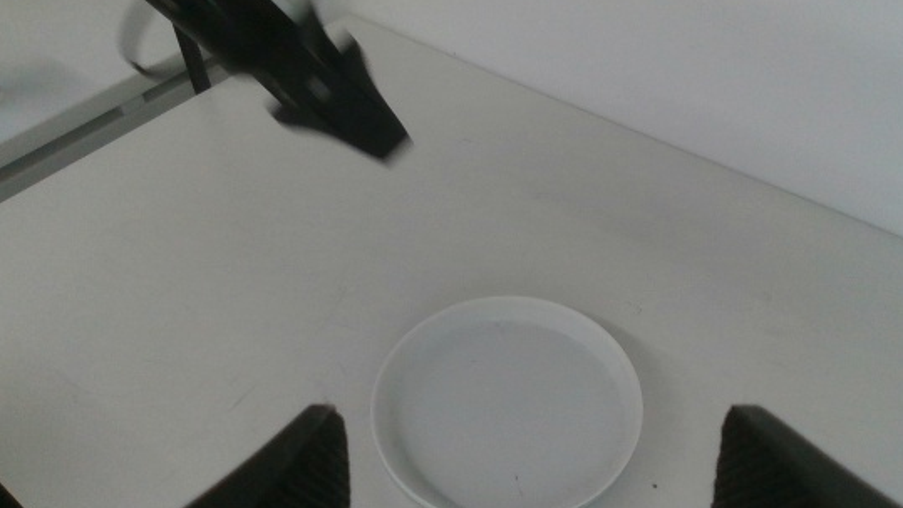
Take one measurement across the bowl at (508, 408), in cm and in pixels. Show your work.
True span ≈ 18.5 cm
Edges: (371, 414), (642, 414)
Apparent span = 642 - 371 = 271 px
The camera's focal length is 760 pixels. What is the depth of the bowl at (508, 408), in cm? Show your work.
Depth = focal length × true span / apparent span = 760 × 18.5 / 271 = 51.9 cm
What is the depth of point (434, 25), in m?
0.87
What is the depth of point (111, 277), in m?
0.64
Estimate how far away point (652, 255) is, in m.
0.64
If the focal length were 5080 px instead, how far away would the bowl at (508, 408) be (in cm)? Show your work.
Depth = focal length × true span / apparent span = 5080 × 18.5 / 271 = 346.8 cm
